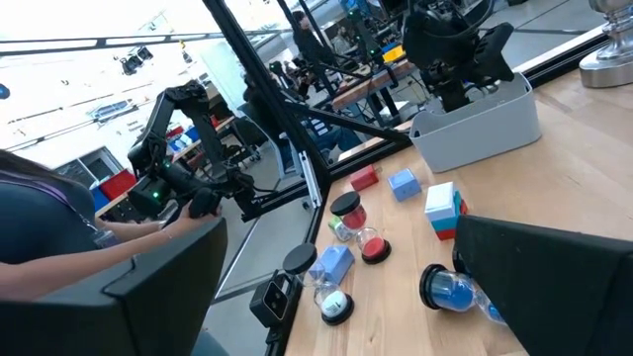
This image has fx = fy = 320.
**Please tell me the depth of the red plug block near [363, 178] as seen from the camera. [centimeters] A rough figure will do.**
70 centimeters.

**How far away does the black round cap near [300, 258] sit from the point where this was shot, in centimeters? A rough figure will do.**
38 centimeters.

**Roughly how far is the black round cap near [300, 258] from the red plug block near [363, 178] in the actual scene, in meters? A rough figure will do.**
0.35 meters.

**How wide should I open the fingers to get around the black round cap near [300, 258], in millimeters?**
43 millimeters.

